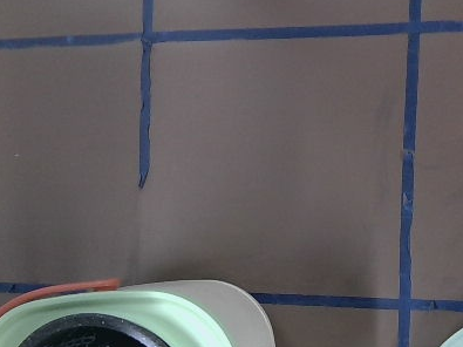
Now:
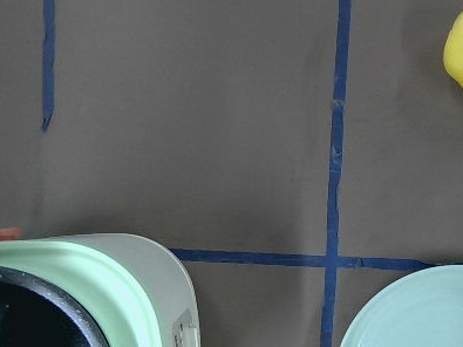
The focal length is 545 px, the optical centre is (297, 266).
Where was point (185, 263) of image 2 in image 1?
[265, 306]
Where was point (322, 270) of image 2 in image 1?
[396, 312]
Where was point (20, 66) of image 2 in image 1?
[121, 132]
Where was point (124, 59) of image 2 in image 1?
[211, 121]
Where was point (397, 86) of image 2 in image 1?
out of view
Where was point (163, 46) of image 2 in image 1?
[245, 108]
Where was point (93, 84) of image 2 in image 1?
[183, 145]
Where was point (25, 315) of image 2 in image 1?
out of view
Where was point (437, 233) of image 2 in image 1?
out of view
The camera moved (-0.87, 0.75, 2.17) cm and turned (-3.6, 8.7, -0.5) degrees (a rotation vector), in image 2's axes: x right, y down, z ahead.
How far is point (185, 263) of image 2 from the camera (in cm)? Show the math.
In image 1: (265, 306)
Lens distortion: small
With the camera's turn undone = (265, 306) rotated by (3.6, -8.7, 0.5) degrees = (181, 271)
Shift in y = 271 − 263 = 8 px, too small to triangulate
Depth ≈ 47.6 cm
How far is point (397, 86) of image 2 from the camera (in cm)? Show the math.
In image 1: out of view, so can't triangulate
Depth ≈ 45.7 cm
